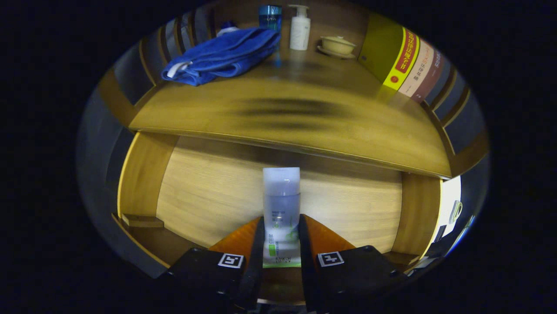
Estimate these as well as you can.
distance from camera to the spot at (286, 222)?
11.7cm.
